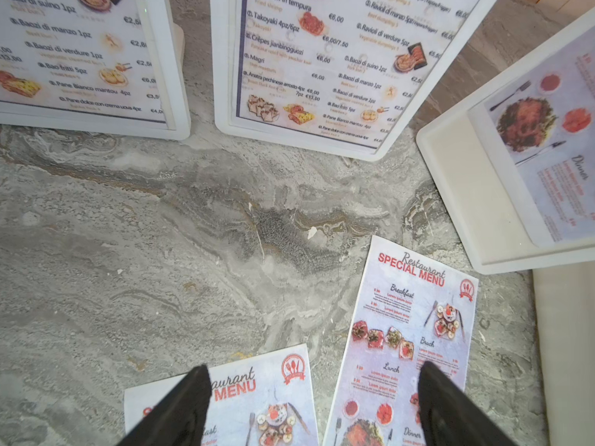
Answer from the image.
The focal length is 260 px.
For a straight-on approach to the new menu at column 591, row 130, what lateral and vertical repositioning does the gripper need first, in meters? -> Right by 0.202 meters, up by 0.062 meters.
Checking: how far is the new menu at column 591, row 130 from my camera right now, in meters? -> Roughly 0.188 meters.
